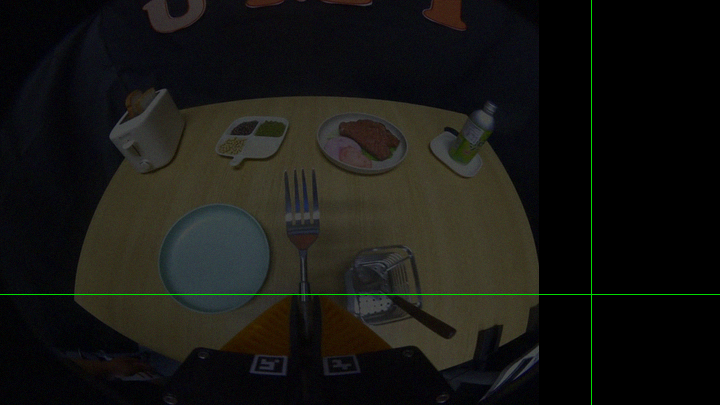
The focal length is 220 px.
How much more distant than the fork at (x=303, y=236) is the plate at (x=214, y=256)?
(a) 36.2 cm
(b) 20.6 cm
b
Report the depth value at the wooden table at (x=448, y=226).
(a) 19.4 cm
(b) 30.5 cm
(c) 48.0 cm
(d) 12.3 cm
b
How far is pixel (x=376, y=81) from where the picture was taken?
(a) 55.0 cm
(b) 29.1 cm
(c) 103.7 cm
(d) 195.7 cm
a
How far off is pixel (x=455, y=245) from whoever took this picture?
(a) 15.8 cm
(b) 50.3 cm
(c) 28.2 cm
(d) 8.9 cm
c
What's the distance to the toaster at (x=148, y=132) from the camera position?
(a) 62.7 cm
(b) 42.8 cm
b
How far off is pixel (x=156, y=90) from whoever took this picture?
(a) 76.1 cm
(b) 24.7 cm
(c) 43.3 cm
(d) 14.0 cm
a
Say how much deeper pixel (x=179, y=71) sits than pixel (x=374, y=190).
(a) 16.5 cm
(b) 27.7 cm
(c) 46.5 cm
b
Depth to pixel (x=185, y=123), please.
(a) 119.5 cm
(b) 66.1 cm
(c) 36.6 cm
b
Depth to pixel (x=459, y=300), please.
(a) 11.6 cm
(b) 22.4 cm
b
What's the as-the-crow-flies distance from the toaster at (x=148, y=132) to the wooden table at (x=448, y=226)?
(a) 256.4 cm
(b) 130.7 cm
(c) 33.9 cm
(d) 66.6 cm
d
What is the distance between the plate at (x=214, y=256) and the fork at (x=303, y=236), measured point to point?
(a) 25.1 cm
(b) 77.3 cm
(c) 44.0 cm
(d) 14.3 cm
a
